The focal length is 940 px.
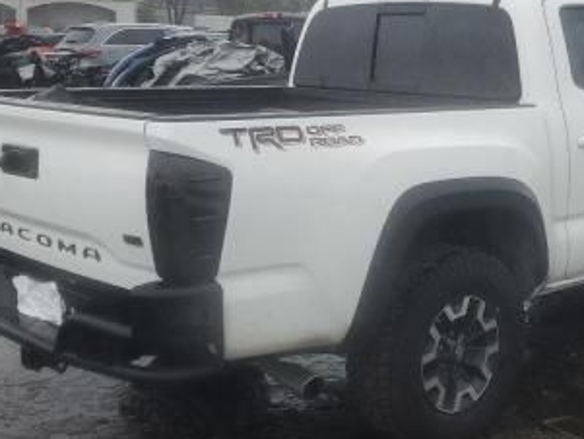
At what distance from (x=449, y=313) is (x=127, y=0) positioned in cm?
6223

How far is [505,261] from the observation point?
12.8 feet

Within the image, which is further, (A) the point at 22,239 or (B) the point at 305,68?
(B) the point at 305,68

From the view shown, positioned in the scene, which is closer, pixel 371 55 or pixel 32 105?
pixel 32 105

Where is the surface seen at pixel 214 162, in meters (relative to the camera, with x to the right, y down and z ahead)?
(-0.23, -0.17, 2.88)

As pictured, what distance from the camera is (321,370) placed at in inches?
180

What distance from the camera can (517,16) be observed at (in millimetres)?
3894

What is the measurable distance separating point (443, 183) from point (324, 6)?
1868 mm

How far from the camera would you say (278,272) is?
3085 mm

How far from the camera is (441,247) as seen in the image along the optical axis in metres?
3.58

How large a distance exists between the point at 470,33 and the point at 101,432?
232 cm

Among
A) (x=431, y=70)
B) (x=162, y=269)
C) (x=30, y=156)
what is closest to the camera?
(x=162, y=269)

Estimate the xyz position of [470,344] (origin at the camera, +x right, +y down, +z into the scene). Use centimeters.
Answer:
(71, 50, 369)

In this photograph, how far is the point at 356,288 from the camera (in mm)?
3241

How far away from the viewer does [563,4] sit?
405 cm

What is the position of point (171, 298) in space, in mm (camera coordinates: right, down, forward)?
(-353, 235, 2889)

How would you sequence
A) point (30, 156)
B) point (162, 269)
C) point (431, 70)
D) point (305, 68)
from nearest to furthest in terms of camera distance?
point (162, 269)
point (30, 156)
point (431, 70)
point (305, 68)

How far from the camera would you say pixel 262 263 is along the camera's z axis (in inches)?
120

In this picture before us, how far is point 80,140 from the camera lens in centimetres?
320

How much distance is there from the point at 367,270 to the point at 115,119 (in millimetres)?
963

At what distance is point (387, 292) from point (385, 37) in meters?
1.65

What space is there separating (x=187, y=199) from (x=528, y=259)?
5.44ft

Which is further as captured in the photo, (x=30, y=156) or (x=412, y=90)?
(x=412, y=90)
